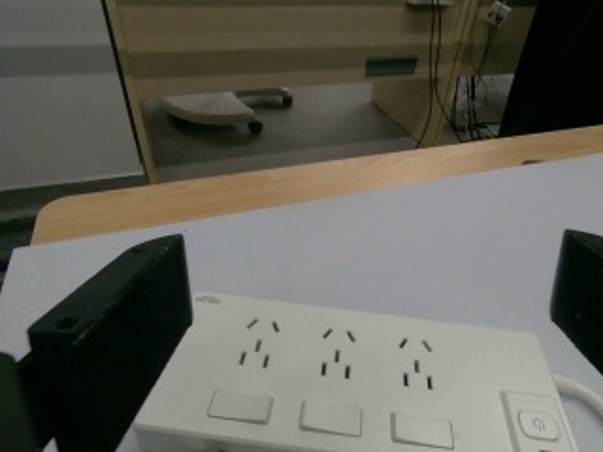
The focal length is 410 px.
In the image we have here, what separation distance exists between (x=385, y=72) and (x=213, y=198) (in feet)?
4.15

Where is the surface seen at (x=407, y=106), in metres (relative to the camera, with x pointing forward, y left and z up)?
(1.819, -0.483, 0.541)

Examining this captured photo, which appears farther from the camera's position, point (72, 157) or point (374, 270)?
point (72, 157)

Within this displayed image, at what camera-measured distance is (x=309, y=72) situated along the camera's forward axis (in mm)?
1417

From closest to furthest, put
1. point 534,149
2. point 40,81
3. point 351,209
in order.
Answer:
point 351,209, point 534,149, point 40,81

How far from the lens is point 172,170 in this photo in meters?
1.57

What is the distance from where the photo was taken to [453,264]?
0.32m

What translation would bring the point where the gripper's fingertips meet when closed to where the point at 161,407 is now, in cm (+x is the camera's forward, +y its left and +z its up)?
(8.8, 8.4, -8.0)

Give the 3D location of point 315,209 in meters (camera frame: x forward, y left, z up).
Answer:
(0.373, -0.013, 0.015)

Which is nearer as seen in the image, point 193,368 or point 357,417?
point 357,417

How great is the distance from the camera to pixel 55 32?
1111 millimetres

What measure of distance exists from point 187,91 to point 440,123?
1.00 m

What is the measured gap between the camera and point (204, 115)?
1.74 meters

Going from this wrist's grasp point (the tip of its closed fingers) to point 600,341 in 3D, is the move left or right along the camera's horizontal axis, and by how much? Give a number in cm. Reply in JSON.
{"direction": "right", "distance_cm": 4.4}

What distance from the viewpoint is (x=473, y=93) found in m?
1.99

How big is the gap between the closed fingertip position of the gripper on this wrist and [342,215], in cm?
25.6

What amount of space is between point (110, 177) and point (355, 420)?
1393 millimetres

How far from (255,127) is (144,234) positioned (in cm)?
154.6

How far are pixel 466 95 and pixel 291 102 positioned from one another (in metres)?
0.88

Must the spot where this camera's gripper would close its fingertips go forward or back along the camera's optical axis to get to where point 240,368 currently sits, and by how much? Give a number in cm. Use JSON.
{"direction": "forward", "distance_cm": 10.5}

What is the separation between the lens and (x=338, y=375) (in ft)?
0.71

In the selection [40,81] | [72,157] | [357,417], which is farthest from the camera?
[72,157]

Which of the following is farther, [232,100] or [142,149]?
[232,100]

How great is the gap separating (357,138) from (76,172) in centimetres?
110.6

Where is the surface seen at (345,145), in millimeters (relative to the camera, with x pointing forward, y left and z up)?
(1776, -195, 349)

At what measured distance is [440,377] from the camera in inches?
8.49

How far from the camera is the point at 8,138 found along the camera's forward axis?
4.070ft
